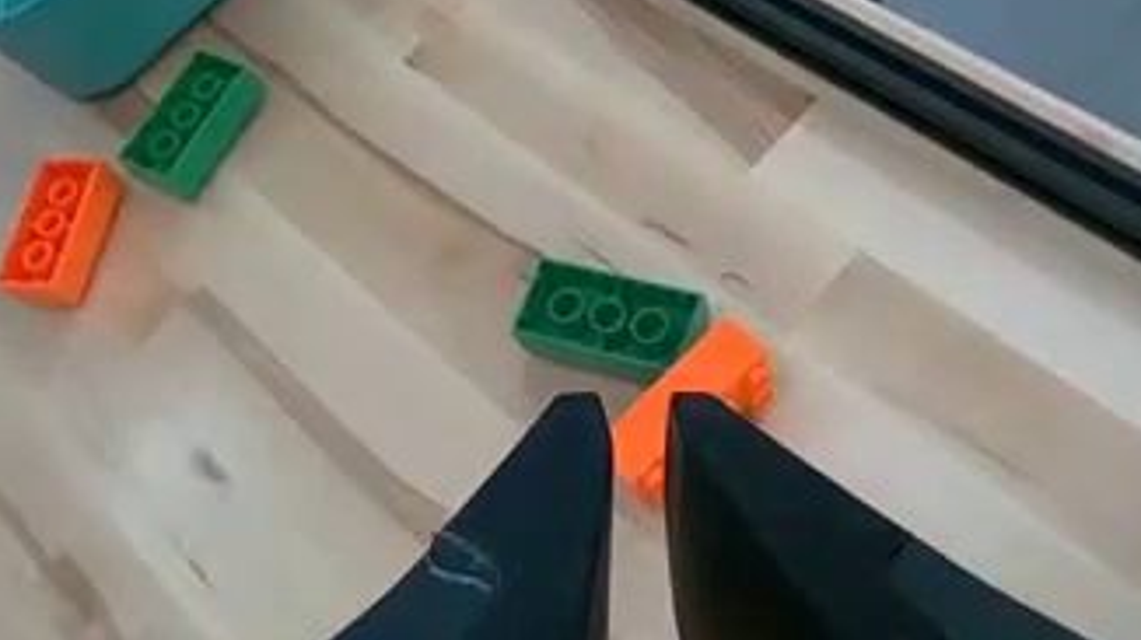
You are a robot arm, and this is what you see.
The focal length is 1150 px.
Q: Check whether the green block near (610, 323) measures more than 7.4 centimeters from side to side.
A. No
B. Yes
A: A
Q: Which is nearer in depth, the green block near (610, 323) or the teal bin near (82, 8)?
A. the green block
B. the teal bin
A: A
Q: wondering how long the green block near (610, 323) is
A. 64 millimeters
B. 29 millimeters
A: A
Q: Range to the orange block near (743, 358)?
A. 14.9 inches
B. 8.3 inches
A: A
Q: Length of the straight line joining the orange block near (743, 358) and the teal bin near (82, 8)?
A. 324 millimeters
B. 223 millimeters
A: A
